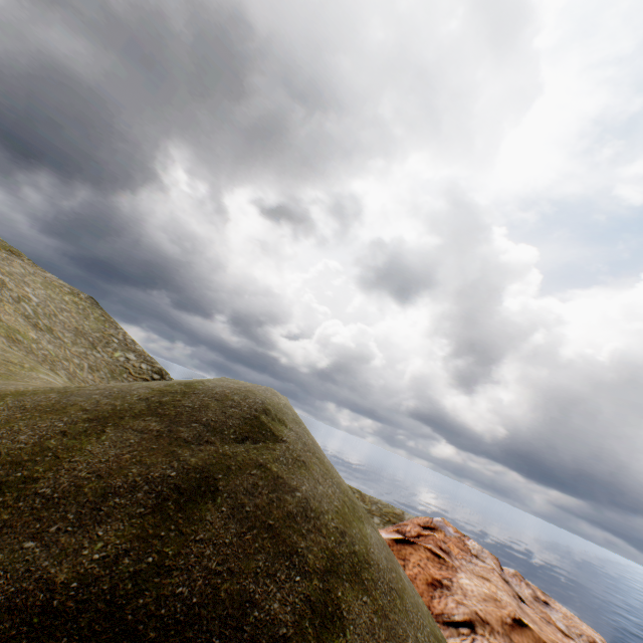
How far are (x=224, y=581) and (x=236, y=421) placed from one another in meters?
3.81

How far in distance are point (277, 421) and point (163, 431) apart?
3042 mm

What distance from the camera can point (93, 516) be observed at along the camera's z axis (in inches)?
209

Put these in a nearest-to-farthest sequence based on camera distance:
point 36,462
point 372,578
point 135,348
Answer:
point 36,462, point 372,578, point 135,348

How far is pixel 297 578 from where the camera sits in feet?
18.2

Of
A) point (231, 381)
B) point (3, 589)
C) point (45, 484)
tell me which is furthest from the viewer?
point (231, 381)

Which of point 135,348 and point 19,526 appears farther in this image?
point 135,348

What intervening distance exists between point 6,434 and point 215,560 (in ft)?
16.9

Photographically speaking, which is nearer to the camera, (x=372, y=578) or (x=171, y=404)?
(x=372, y=578)

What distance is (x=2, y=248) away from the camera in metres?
41.4

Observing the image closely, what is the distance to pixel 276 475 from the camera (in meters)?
7.29

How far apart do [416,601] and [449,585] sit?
806 centimetres

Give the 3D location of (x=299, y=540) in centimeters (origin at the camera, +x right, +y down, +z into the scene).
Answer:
(-42, 421, 619)

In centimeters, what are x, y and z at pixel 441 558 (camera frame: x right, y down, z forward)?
(596, 1175, 1596)

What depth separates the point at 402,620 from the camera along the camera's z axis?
6578 millimetres

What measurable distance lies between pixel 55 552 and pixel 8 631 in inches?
36.6

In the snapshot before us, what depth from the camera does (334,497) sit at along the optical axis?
26.2ft

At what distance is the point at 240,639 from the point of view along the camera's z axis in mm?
4516

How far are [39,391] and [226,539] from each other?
7.02 m

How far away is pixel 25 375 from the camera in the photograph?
42.9 ft

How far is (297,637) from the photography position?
15.7 ft

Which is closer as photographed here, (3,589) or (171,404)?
(3,589)

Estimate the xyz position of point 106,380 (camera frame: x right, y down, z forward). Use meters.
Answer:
(-18.96, 5.20, 28.42)
